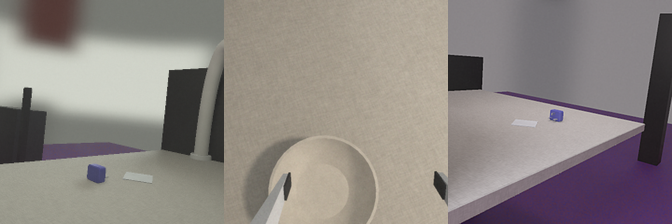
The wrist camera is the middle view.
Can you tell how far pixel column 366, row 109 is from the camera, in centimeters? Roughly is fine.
That's 37 cm.
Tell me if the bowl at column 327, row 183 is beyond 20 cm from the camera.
yes
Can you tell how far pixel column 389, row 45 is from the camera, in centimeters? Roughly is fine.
Roughly 40 cm from the viewpoint.
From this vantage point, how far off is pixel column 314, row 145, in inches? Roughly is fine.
Maybe 13 in.
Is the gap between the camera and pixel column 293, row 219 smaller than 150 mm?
no
